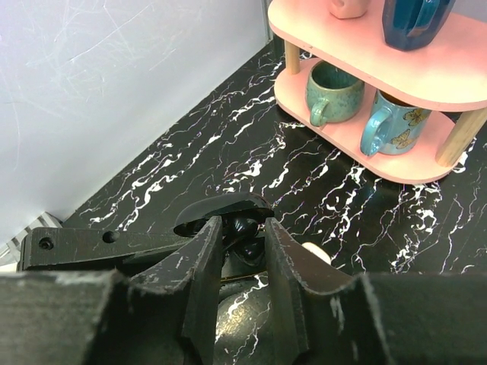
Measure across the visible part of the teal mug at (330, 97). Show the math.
Actual size ≈ 10.1 cm
Edge pixels: (306, 88), (359, 108)
Size in the image = √((359 - 306)² + (108 - 88)²) = 57 px
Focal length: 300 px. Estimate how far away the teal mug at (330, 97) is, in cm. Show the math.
Distance from the camera = focal length · actual size / size in the image = 300 · 10.1 / 57 = 53.2 cm
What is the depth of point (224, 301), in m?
0.46
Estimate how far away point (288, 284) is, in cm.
7.1
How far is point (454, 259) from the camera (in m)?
0.43
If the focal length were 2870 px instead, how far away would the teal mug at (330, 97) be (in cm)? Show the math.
Distance from the camera = focal length · actual size / size in the image = 2870 · 10.1 / 57 = 508.5 cm
